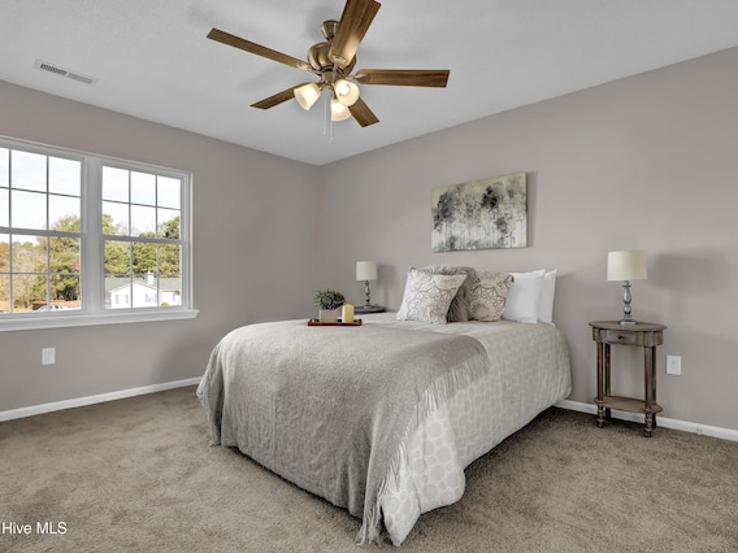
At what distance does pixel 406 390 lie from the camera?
68.8 inches

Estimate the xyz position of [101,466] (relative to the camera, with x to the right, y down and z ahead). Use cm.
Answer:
(-152, 108, 235)

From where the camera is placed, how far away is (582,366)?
132 inches

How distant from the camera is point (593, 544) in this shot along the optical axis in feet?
5.45

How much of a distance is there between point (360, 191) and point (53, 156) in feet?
9.77

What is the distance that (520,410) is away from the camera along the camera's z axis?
263 centimetres

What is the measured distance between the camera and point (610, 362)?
3180 mm

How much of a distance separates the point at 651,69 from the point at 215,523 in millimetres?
3951

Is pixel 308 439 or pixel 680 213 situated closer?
pixel 308 439

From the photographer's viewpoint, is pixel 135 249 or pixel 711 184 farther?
pixel 135 249

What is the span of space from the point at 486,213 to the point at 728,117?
1.76 meters

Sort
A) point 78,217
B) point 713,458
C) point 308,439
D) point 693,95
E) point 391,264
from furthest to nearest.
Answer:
point 391,264
point 78,217
point 693,95
point 713,458
point 308,439

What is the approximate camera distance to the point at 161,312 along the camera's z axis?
159 inches

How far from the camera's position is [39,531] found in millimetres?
1746

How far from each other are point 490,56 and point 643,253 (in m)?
1.69

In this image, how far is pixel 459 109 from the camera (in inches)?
147

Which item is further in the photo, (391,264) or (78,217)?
(391,264)

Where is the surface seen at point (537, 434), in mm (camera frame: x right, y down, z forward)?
(1151, 1081, 2852)

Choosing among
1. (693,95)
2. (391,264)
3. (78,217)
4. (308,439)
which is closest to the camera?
(308,439)

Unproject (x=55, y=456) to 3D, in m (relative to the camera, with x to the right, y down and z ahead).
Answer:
(-1.89, 1.08, 2.49)

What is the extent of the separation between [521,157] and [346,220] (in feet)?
7.37

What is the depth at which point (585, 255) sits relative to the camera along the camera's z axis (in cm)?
334

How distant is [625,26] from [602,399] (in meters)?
2.43
